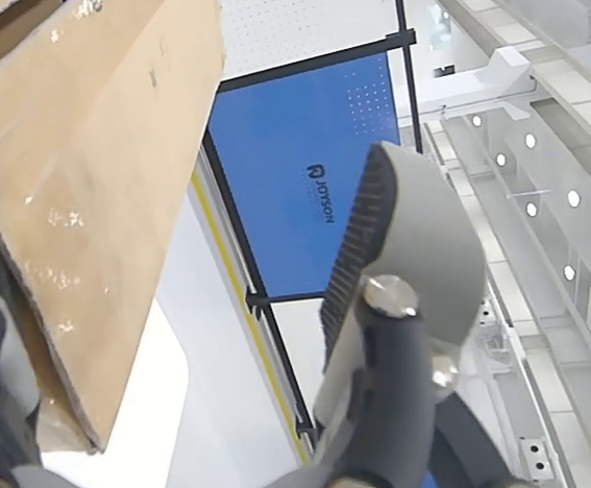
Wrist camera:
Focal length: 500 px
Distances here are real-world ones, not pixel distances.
[INFO] straight-line distance point x=265, y=114 to point x=292, y=10: 0.5 m
[INFO] nearer item, point x=280, y=291 vs point x=334, y=164: Point x=334, y=164
[INFO] point x=265, y=114 vs point x=113, y=471 farther: Point x=265, y=114
[INFO] point x=289, y=58 camera depth: 2.4 m
[INFO] camera depth of point x=234, y=142: 2.7 m
[INFO] point x=292, y=10 z distance from camera: 2.2 m
[INFO] estimated 3D distance, point x=234, y=142 to point x=113, y=471: 2.3 m
